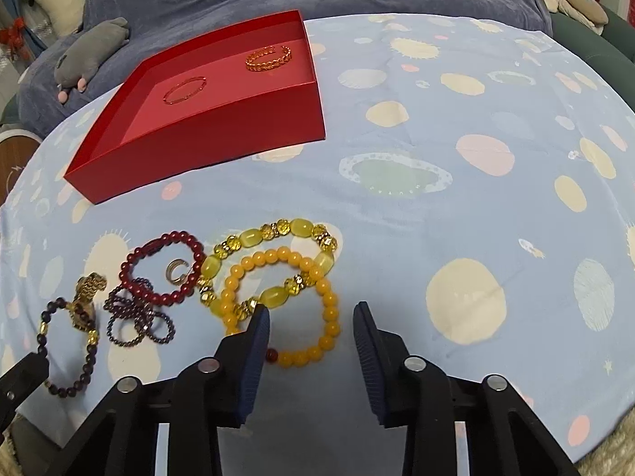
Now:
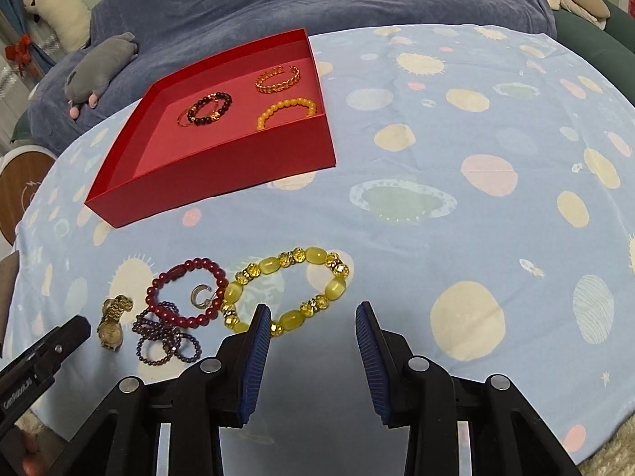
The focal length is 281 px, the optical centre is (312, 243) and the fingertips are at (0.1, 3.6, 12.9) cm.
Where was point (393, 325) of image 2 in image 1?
[386, 303]
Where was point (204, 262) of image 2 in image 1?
[182, 235]
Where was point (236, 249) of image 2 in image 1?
[216, 222]
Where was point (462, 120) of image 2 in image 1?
[457, 102]
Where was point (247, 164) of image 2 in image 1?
[233, 135]
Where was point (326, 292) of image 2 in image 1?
[313, 268]
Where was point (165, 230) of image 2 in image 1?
[144, 204]
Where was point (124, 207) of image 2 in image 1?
[104, 181]
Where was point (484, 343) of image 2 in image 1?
[484, 324]
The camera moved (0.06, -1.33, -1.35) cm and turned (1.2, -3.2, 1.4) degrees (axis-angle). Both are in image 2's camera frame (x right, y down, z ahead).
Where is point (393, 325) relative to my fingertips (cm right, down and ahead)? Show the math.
Match in image 1: (386, 303)
Lens distortion: too large to triangulate
Depth by eye ~ 14.7 cm
Right of the camera ~ 4.5 cm
Down from the camera ~ 4.5 cm
Offset = (right, down, depth) - fingertips = (4.5, 4.5, 14.7) - (0.1, 3.6, 12.9) = (4.4, 0.9, 1.8) cm
Would closing now pinch that exact spot? maybe
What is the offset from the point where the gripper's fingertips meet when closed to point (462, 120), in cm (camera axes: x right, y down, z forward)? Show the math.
Match in image 1: (457, 102)
Lens distortion: too large to triangulate
Depth by eye ~ 21.3 cm
Right of the camera ~ 13.8 cm
Down from the camera ~ -11.3 cm
Offset = (right, down, depth) - fingertips = (13.8, -11.3, 21.3) - (0.1, 3.6, 12.9) = (13.7, -14.9, 8.4) cm
Would closing now pinch that exact spot? no
